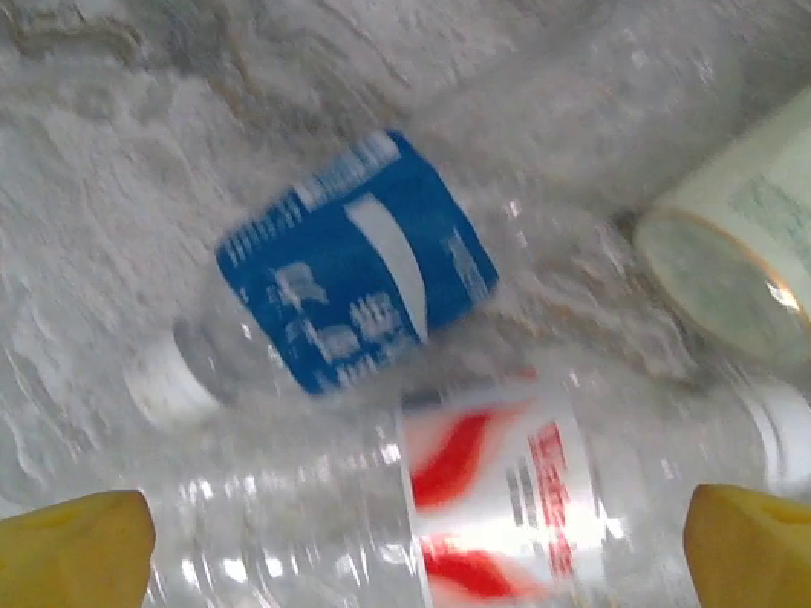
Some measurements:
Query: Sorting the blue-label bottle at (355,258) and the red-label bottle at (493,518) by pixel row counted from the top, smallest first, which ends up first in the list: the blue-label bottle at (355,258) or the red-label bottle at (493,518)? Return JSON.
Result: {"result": "the blue-label bottle"}
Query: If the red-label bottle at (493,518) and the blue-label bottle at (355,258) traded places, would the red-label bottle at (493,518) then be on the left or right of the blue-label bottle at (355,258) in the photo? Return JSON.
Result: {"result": "left"}
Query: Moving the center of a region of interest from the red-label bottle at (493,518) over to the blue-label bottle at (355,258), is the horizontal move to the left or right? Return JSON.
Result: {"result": "left"}
